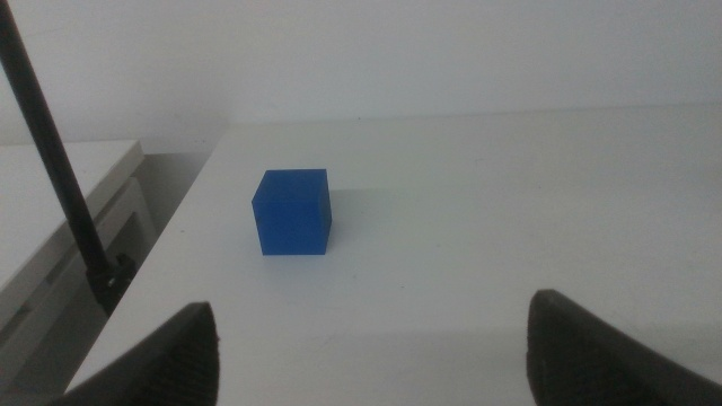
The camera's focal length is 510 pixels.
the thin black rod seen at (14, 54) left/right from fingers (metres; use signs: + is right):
-0.253
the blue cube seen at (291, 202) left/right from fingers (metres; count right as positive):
-0.053
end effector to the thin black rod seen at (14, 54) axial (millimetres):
281
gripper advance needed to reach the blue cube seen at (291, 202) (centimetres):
23.9
